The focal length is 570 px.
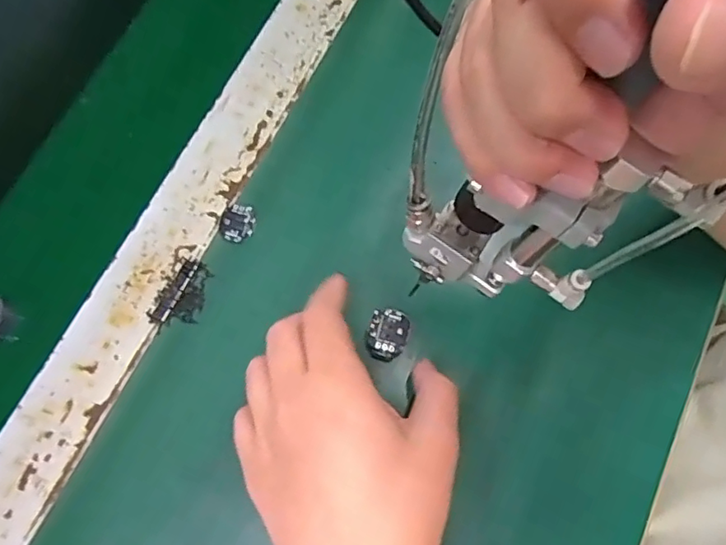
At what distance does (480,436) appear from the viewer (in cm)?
35.2

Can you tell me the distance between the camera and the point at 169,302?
344 millimetres

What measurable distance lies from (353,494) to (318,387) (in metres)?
0.048

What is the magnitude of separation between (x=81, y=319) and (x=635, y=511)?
0.343 m

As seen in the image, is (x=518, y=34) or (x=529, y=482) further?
(x=529, y=482)

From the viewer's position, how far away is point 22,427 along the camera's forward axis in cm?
32.6

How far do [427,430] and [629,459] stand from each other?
0.484ft

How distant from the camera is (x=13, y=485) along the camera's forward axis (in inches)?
12.44

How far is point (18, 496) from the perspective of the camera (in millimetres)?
316

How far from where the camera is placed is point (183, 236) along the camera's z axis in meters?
0.360

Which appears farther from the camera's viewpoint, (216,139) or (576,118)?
(216,139)

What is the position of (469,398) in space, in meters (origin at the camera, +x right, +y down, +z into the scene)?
(0.068, 0.080, 0.362)

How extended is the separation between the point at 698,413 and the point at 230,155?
33.1 centimetres

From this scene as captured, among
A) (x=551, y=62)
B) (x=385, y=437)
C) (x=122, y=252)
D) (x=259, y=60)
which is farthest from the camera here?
(x=259, y=60)

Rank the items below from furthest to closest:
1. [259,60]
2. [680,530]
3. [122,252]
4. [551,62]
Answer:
1. [259,60]
2. [122,252]
3. [680,530]
4. [551,62]

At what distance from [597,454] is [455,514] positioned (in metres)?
0.092

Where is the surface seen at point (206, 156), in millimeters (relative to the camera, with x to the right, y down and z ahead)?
(-104, -77, 376)

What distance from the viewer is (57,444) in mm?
324

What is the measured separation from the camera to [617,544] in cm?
31.6

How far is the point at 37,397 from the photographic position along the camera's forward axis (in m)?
0.332

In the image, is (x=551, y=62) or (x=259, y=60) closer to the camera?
(x=551, y=62)

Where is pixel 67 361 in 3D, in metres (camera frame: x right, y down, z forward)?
(-0.175, 0.053, 0.337)

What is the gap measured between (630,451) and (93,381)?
0.318 m
